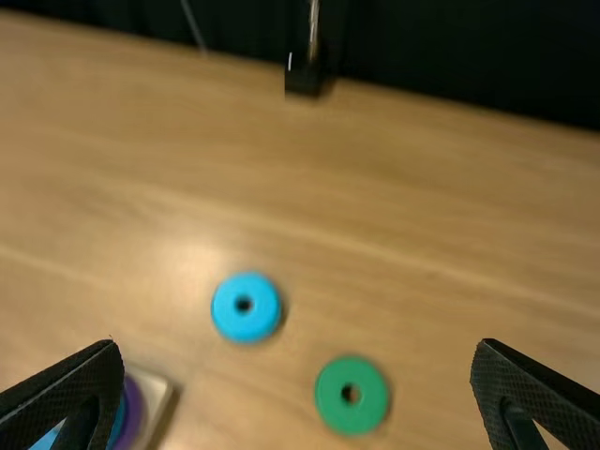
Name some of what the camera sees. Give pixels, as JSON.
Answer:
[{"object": "dark green ring", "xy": [352, 395]}]

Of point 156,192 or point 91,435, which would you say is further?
point 156,192

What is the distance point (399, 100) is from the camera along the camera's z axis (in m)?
0.454

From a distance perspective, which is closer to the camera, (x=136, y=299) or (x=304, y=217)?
(x=136, y=299)

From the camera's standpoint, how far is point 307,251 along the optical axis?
358mm

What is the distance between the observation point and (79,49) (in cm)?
51.8

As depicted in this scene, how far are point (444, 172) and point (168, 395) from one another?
1.139ft

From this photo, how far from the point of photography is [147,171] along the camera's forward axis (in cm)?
41.0

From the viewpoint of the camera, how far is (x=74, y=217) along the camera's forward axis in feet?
1.256

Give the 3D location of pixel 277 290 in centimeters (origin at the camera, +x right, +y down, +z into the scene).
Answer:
(-1.5, 5.9, 33.9)

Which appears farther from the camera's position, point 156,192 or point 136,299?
point 156,192

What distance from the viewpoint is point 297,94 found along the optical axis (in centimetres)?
46.3

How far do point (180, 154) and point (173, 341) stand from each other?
0.698 feet

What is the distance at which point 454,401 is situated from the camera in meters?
0.290

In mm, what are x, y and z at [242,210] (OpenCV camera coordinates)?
(-54, -17, 382)

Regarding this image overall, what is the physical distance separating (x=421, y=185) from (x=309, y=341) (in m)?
0.205

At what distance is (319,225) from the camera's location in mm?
372

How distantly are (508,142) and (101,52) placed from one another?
55.3cm
